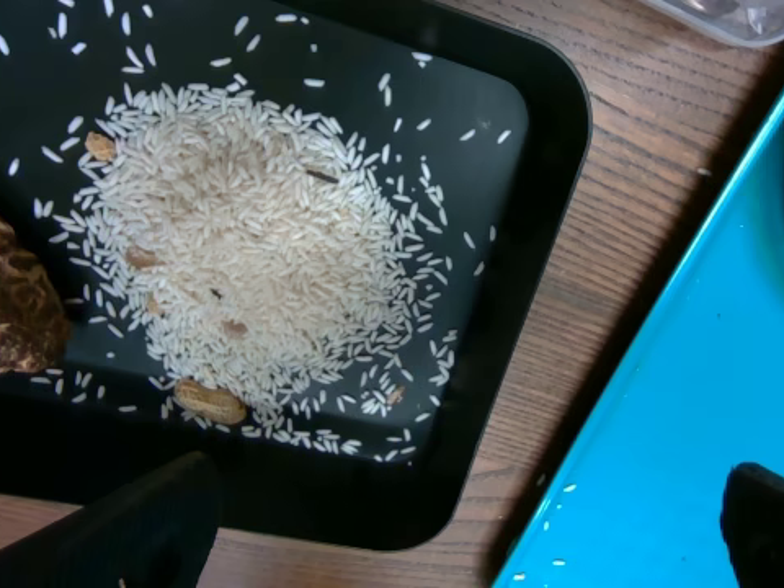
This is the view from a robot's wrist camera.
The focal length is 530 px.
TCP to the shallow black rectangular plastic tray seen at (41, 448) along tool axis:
0.082 meters
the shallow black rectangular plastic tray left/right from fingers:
left: 0.163 meters
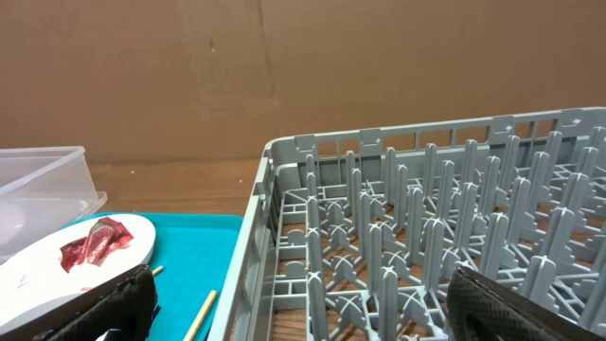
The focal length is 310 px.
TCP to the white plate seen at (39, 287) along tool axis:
0.195 meters
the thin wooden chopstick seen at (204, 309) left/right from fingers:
left: 0.096 meters
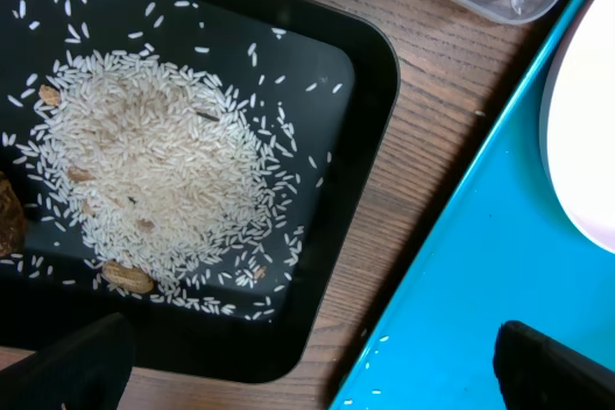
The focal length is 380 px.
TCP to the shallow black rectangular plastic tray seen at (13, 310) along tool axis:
0.083 meters
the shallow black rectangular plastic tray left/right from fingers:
left: 0.161 meters
